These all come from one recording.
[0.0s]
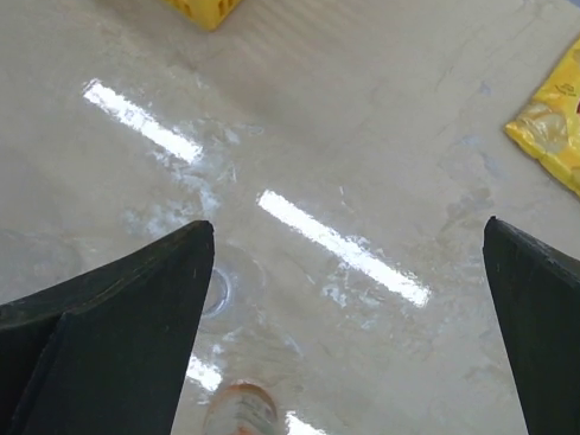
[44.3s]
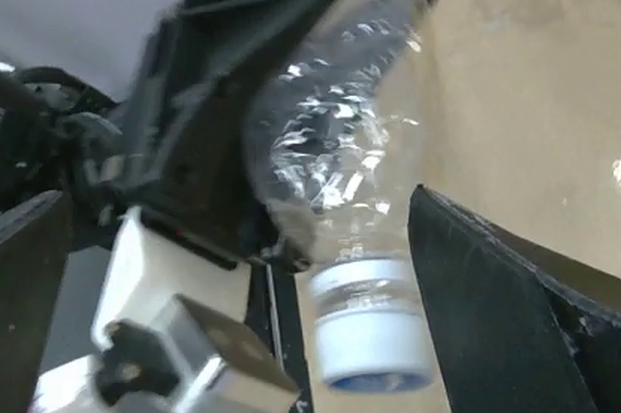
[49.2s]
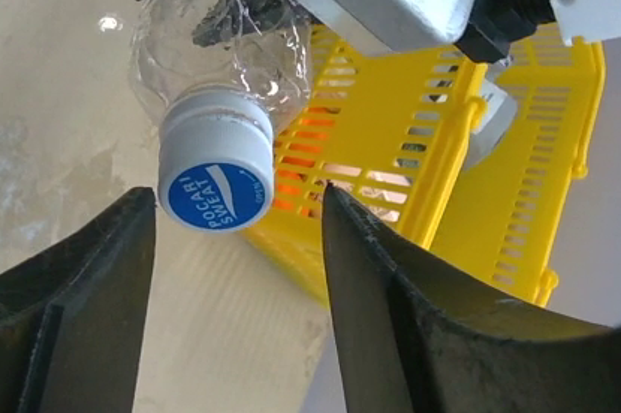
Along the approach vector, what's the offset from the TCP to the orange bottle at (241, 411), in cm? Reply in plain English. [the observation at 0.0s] For the fingertips to be even with the orange bottle at (241, 411), the arm must advance 0.7 centimeters.
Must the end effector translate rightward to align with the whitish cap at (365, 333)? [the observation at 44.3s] yes
